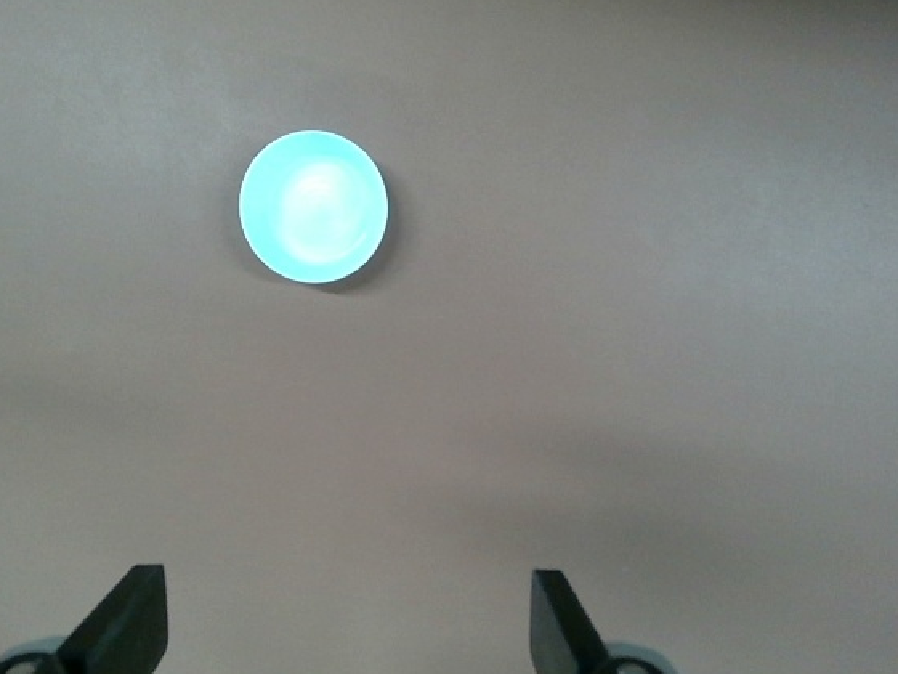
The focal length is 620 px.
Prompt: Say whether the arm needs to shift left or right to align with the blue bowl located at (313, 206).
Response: Easy: left.

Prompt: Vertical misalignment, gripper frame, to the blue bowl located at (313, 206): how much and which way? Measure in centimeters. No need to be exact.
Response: 14 cm up in the tool frame.

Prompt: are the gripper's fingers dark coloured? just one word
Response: yes

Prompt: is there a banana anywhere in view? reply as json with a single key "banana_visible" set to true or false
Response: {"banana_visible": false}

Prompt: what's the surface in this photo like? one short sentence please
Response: it's a plain, smooth, greyish-brown surface.

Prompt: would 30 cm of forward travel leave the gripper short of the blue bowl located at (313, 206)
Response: yes

